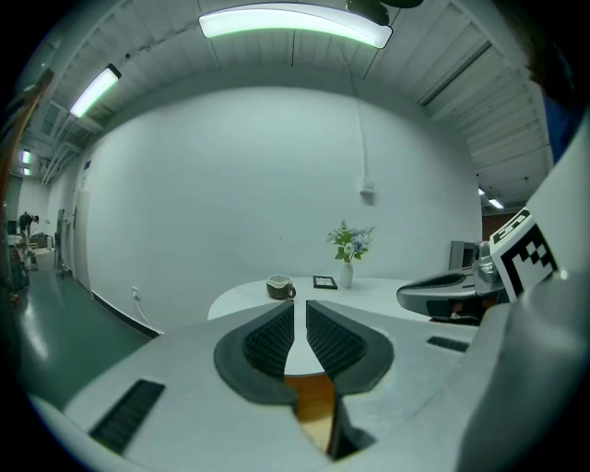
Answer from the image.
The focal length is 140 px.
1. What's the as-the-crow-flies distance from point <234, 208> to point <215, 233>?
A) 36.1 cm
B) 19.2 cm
B
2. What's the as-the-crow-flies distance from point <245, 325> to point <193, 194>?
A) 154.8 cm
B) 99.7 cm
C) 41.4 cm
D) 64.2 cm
B
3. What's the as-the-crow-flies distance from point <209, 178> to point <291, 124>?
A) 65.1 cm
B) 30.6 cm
A
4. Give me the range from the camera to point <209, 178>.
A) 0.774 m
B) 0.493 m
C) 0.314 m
A
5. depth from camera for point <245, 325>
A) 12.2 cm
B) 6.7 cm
B
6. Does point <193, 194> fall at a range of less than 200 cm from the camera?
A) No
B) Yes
B
